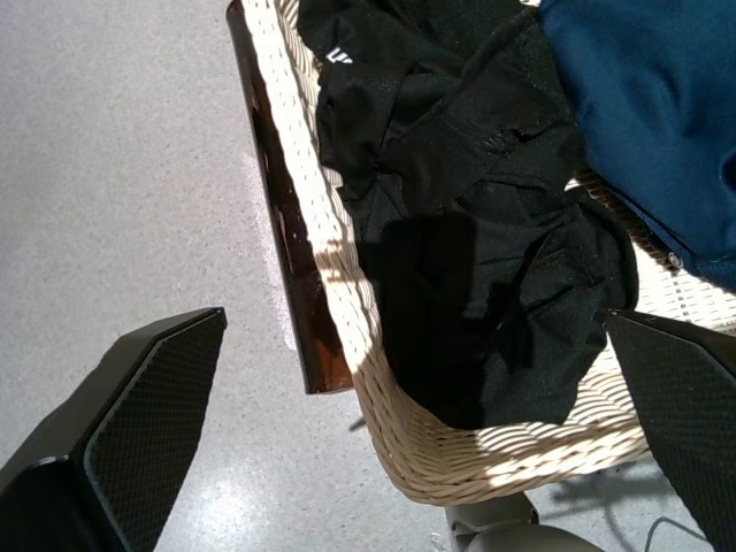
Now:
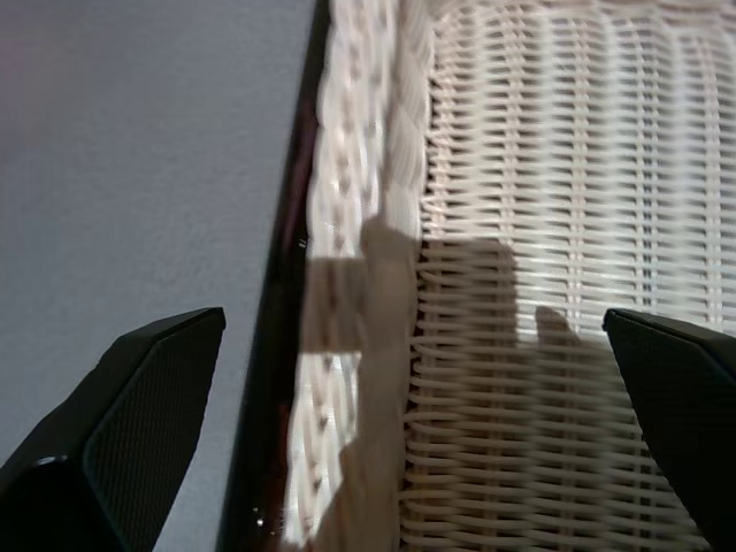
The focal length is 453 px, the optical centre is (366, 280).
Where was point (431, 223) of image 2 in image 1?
hidden
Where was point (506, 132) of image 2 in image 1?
hidden
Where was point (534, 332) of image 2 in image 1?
hidden
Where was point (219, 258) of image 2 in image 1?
[218, 254]
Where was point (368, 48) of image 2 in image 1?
[294, 87]
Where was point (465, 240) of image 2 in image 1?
hidden
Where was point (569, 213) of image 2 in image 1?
hidden
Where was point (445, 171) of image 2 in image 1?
hidden
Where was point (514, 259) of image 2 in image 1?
hidden
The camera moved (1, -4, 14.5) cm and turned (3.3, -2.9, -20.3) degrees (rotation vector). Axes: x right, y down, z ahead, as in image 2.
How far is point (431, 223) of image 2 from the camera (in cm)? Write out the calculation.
In image 1: hidden, so can't triangulate
Estimated depth ≈ 16.5 cm
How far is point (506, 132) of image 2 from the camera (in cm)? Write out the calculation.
In image 1: hidden, so can't triangulate
Estimated depth ≈ 16.7 cm
